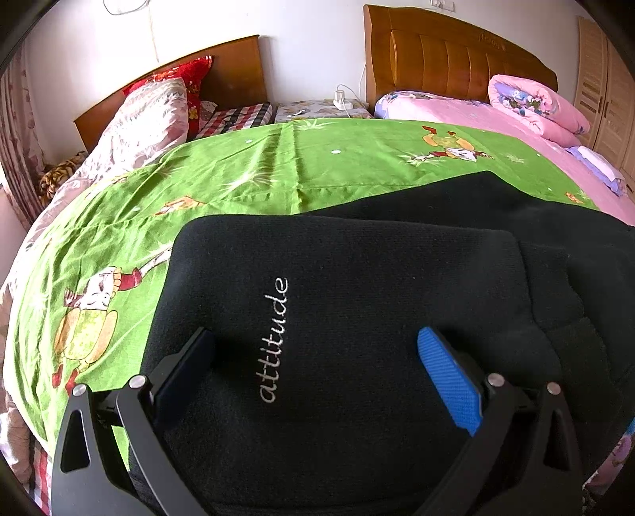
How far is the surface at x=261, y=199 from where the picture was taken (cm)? Around 23.0 centimeters.
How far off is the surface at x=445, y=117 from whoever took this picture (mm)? Around 746 millimeters.
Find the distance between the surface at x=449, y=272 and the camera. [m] Around 0.118 meters.
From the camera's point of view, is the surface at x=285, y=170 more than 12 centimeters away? Yes.
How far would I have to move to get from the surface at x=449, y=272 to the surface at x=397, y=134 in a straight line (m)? Around 0.315 meters.
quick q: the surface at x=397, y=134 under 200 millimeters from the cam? No.
